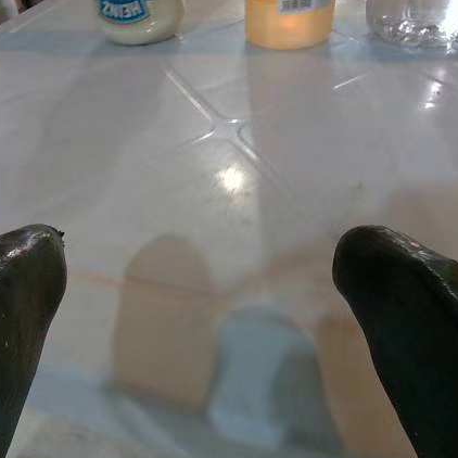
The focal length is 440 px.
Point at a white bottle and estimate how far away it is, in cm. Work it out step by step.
Location: (137, 0)
Edges: (96, 4), (182, 4)
Span in the image = 182 - 96 = 86 px
Actual span ≈ 5.6 cm
Distance from the camera = focal length · actual span / span in the image = 440 · 5.6 / 86 = 28.7 cm
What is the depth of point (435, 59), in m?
0.228
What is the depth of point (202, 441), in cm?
11.3
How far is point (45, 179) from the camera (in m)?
0.189
